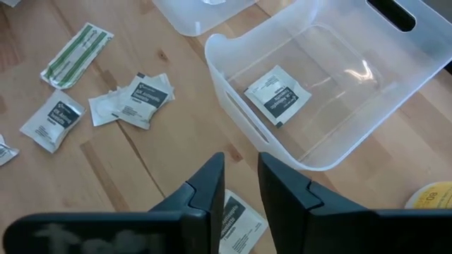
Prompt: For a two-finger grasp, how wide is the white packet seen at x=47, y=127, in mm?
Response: 56

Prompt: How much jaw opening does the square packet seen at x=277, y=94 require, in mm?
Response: 56

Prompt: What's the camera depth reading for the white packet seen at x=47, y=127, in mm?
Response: 241

